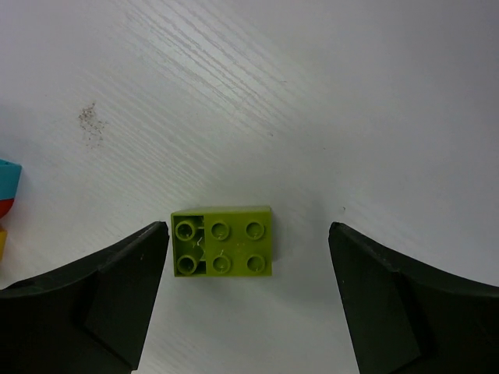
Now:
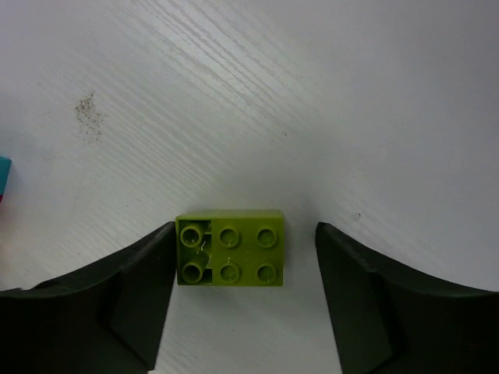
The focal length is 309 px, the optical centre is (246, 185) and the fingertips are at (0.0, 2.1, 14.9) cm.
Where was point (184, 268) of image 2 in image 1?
[179, 261]
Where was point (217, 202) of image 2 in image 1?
[211, 200]
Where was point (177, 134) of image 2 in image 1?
[172, 137]
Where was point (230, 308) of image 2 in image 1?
[225, 296]
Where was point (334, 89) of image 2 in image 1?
[316, 92]
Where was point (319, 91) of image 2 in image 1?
[302, 93]
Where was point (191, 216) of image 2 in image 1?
[185, 213]
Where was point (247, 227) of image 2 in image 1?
[236, 221]
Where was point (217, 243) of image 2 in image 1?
[210, 236]
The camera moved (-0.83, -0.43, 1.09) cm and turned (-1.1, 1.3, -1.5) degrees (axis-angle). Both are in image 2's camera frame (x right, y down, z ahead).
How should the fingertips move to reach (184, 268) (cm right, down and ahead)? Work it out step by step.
Match in image 1: (179, 261)
Lens distortion: small
Corrected for the turn = (179, 261) rotated by (1.1, -1.3, 1.5) degrees = (170, 253)
Shift in y = 253 - 268 = -15 px
Pixels from centre = 253 - 185 = 68 px
Depth = (focal length * move down - pixels from centre * move ahead) / shift = (309 * (-0.43) - 68 * 1.09) / (-15) = (-132.87 - 74.12) / (-15) = -206.99 / (-15) = 13.8 cm
Right of the camera = (x - centre x) * depth / focal length = (184 - 246) * 13.8 / 309 = -2.8 cm
Down from the camera = (y - centre y) * depth / focal length = (268 - 185) * 13.8 / 309 = 3.7 cm
Offset = (right, down, depth) - fingertips = (-2.8, 3.7, 13.8) - (0.0, 2.1, 14.9) = (-2.8, 1.6, -1.1) cm
Between the fingers? maybe
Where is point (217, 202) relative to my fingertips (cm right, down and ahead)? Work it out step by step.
Match in image 1: (211, 200)
Lens distortion: small, but there's too little parallax to triangulate reliably
Depth ~ 15.0 cm
Right of the camera = (x - centre x) * depth / focal length = (217 - 246) * 15.0 / 309 = -1.4 cm
Down from the camera = (y - centre y) * depth / focal length = (202 - 185) * 15.0 / 309 = 0.8 cm
Offset = (right, down, depth) - fingertips = (-1.4, 0.8, 15.0) - (0.0, 2.1, 14.9) = (-1.4, -1.3, 0.1) cm
Between the fingers? maybe
